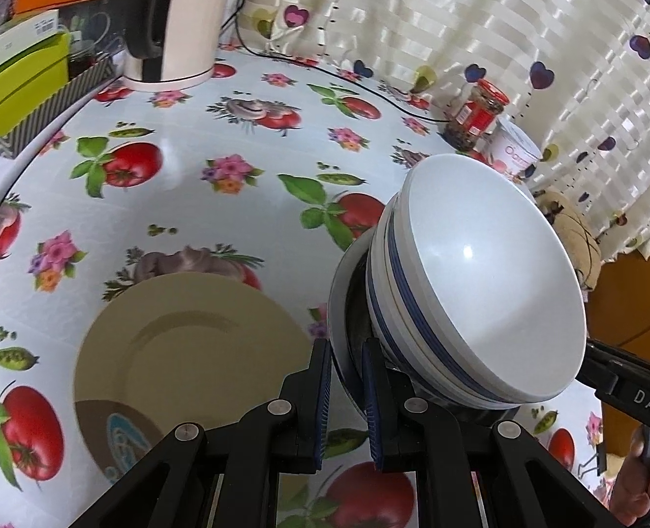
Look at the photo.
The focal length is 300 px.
Given the spot at pixel (542, 317) and the spot at pixel (299, 386), return the one closer to the camera. Answer in JSON. Answer: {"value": "spot at pixel (299, 386)"}
The spot at pixel (123, 388) or the spot at pixel (216, 249): which one is farther away from the camera? Answer in JSON. Answer: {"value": "spot at pixel (216, 249)"}
Is the spot at pixel (279, 136) farther from the camera than the spot at pixel (416, 408)? Answer in JSON. Answer: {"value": true}
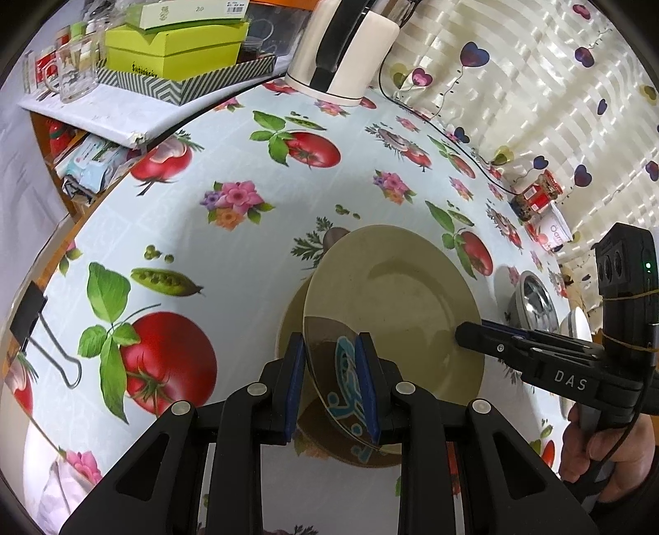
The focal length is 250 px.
Given the spot at pixel (325, 291) and the spot at pixel (394, 133), return the one closer to the camera. Answer in JSON. Answer: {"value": "spot at pixel (325, 291)"}
The spot at pixel (294, 357) or the spot at pixel (489, 141): which one is farther away from the camera? Answer in JSON. Answer: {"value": "spot at pixel (489, 141)"}
Is the spot at pixel (375, 209) farther from the camera than the spot at pixel (332, 268)? Answer in JSON. Answer: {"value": true}
